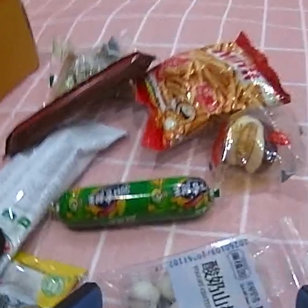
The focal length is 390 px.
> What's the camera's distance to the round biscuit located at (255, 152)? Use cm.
22.3
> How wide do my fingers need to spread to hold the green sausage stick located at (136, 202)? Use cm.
2.4
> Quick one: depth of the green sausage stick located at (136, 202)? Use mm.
208
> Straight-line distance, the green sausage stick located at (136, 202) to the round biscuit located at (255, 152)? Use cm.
7.4
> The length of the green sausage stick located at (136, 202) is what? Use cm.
9.3
